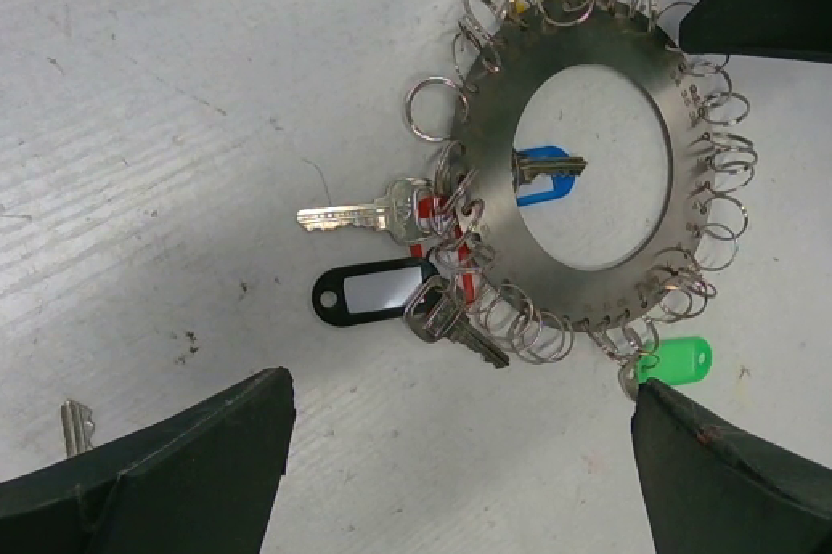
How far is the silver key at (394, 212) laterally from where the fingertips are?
Left: 2.9 centimeters.

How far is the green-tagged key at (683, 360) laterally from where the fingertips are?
Right: 10.1 centimeters.

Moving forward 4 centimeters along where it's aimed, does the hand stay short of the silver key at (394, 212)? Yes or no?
Yes.

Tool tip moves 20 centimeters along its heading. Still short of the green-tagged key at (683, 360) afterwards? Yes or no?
No.

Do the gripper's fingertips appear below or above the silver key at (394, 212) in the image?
Below.

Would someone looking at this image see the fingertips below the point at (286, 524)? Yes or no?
No.

